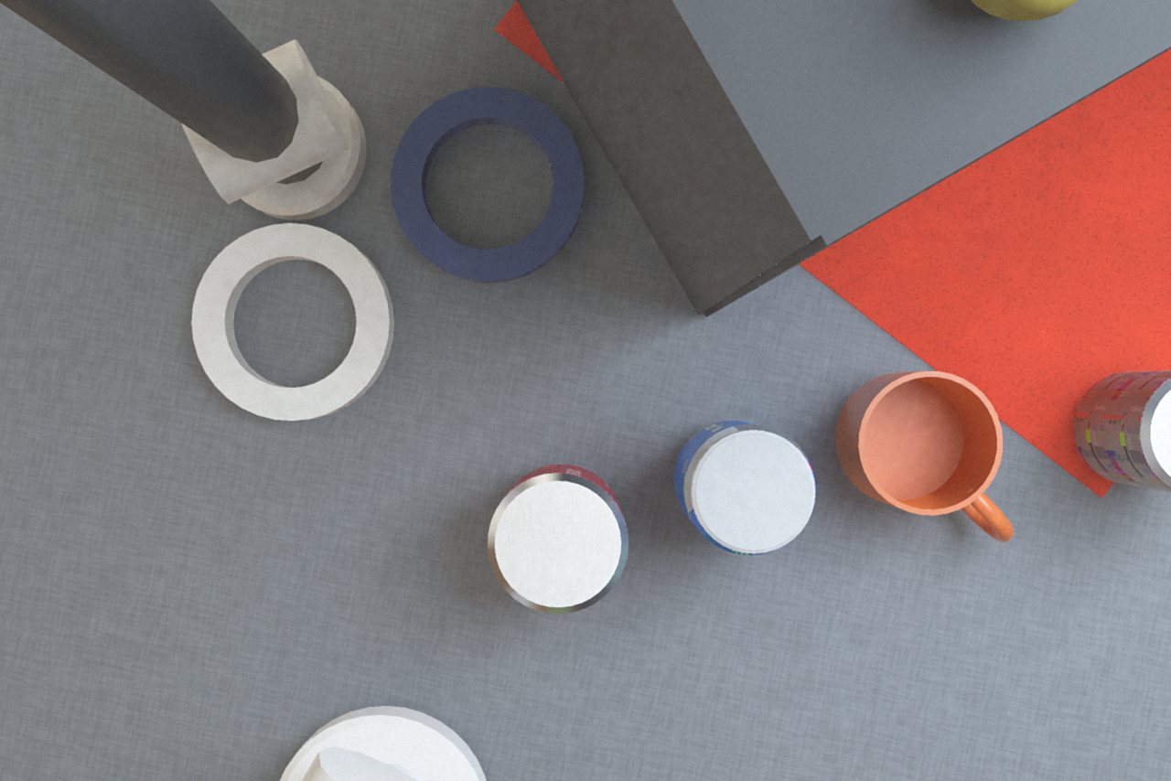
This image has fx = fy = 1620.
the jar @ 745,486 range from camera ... 32.7 inches.
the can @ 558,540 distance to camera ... 33.3 inches.
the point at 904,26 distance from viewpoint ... 18.8 inches.
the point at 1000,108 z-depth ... 18.8 inches.
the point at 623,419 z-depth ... 37.6 inches.
